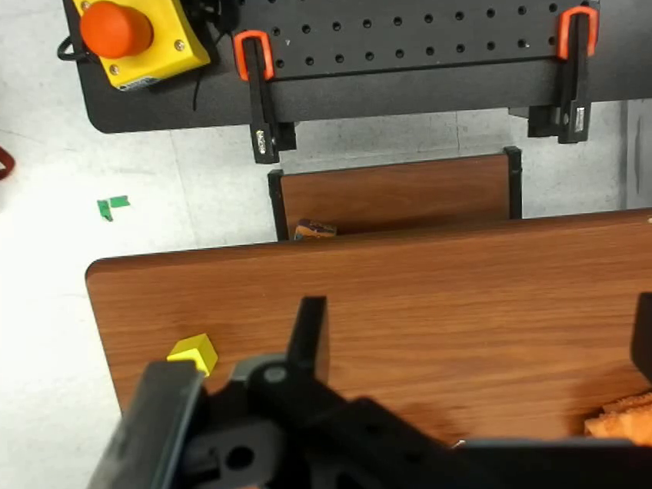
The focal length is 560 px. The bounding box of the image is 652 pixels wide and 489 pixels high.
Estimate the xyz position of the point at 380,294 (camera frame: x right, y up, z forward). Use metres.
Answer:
(0.049, -0.044, 0.494)

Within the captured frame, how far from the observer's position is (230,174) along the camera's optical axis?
4.072 ft

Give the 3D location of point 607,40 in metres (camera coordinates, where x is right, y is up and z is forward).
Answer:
(0.227, 0.166, 0.440)

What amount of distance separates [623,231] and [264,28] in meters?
0.342

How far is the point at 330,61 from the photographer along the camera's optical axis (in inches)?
18.41

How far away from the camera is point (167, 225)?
4.266 feet

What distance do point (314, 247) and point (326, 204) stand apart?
69.4 centimetres

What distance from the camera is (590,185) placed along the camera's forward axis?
113.6cm

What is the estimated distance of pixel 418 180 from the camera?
1.141m

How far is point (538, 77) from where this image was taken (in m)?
0.459

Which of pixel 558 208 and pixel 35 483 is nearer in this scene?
pixel 558 208

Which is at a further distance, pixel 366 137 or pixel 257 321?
pixel 366 137

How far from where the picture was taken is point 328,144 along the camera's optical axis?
1180 millimetres

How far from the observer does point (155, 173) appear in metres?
1.262

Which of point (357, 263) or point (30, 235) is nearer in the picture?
point (357, 263)

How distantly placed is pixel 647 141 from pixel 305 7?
0.800 m

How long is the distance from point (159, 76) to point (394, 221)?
29.96 inches

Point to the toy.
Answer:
[194,352]
